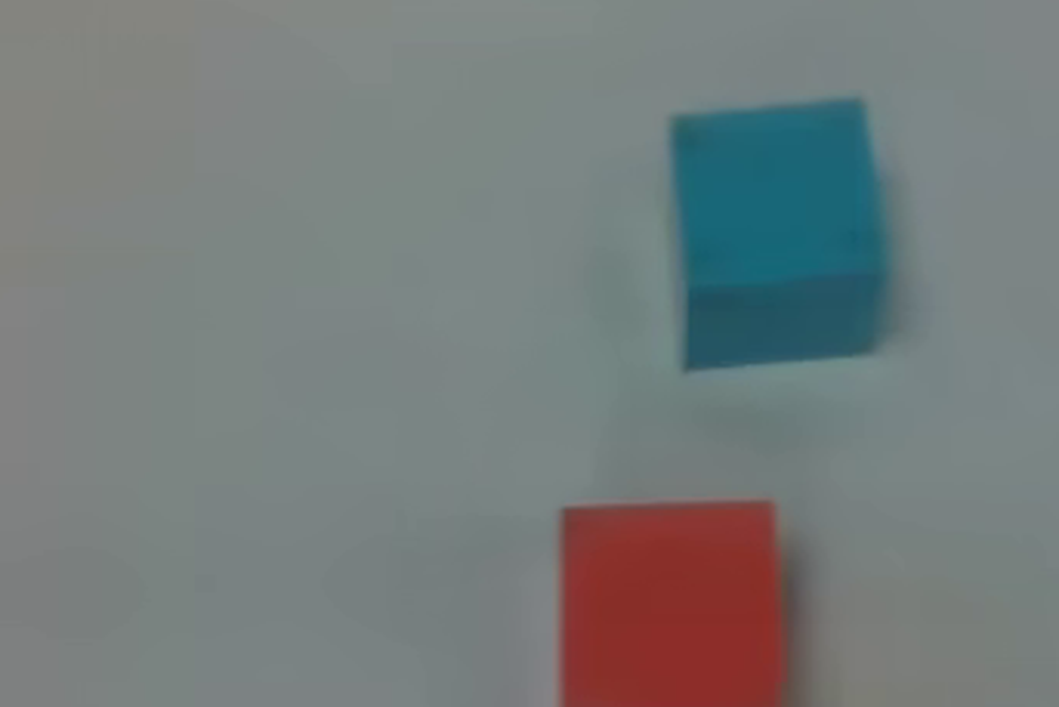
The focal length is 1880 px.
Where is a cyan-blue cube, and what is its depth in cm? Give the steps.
Pixel: (773, 230)
Endpoints: (773, 107), (790, 363)
Apparent size = sqrt((790 - 773)^2 + (363 - 107)^2) = 257 px
Physical size: about 5.4 cm
Distance = focal length * physical size / apparent size = 1880 * 5.4 / 257 = 39.5 cm
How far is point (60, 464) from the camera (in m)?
0.39
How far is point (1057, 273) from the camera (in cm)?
41.1
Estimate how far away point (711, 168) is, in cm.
37.6
